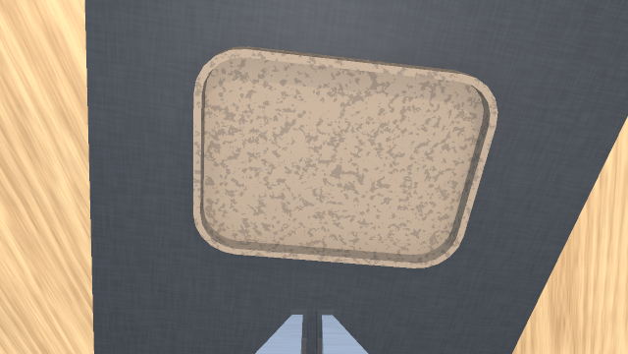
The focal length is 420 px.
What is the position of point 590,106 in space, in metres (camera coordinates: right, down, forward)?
(0.161, -0.041, 0.247)

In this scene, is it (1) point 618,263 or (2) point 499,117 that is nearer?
(2) point 499,117

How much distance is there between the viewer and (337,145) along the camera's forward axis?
0.813 ft

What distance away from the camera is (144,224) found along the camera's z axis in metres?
0.268

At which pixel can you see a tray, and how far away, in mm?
(337, 156), 251 mm

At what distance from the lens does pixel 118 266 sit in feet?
0.919

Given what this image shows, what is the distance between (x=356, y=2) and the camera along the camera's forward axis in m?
0.220

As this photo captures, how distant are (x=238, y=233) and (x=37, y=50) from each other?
149 millimetres

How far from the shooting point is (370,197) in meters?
0.262

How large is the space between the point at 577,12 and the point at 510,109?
59 mm

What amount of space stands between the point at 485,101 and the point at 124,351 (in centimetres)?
29.7

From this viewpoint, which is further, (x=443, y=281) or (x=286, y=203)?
(x=443, y=281)

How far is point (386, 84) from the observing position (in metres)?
0.235

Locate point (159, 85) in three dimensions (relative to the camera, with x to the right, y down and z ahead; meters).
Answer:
(-0.085, -0.051, 0.234)

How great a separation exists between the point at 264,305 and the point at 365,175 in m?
0.119

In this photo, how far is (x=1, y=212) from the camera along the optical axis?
0.263 meters

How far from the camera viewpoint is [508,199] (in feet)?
0.883

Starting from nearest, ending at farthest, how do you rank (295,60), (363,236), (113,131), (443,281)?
(295,60) → (113,131) → (363,236) → (443,281)
